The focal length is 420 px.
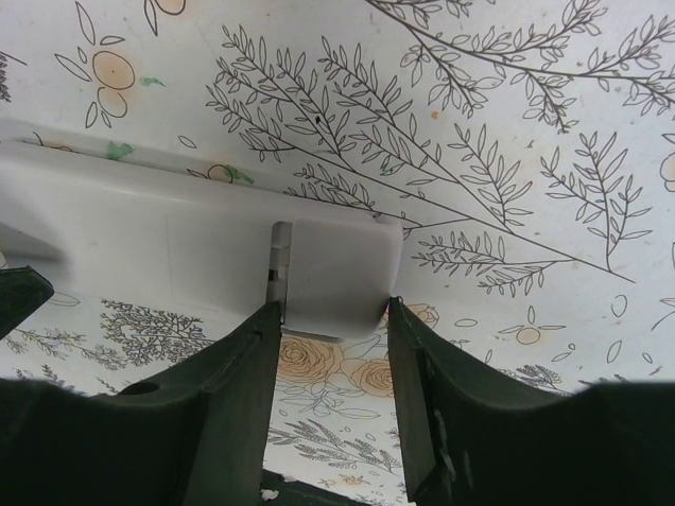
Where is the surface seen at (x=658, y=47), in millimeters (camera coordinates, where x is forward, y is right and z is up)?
(105, 81, 52)

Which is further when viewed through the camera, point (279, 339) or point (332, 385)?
point (332, 385)

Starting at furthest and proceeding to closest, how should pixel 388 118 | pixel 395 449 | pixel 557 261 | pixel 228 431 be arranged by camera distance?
1. pixel 395 449
2. pixel 557 261
3. pixel 388 118
4. pixel 228 431

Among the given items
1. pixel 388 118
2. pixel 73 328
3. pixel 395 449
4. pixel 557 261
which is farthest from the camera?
pixel 395 449

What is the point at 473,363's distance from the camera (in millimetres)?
91

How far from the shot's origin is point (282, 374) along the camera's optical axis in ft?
0.645

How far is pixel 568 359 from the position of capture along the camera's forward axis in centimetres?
16.9

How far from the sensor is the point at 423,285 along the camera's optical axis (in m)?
0.157

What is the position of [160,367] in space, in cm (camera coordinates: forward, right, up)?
(20.4, -8.7, -5.7)

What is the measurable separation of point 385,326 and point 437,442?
3.76 inches

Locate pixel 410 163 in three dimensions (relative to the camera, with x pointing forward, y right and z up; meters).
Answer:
(0.130, 0.023, 0.028)

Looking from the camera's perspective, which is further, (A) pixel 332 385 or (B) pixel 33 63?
(A) pixel 332 385

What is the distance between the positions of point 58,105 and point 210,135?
1.97 inches

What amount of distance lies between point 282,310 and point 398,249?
4.6cm

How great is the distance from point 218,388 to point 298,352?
114 mm

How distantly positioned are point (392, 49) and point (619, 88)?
0.203 feet

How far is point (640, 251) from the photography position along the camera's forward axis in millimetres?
138

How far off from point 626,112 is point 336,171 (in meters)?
0.084

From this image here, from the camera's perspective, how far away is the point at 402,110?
0.121 metres

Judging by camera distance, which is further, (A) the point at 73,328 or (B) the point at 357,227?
(A) the point at 73,328

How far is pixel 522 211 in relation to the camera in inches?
5.30

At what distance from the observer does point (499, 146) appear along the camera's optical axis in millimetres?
124

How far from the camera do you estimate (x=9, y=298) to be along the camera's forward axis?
12.6cm
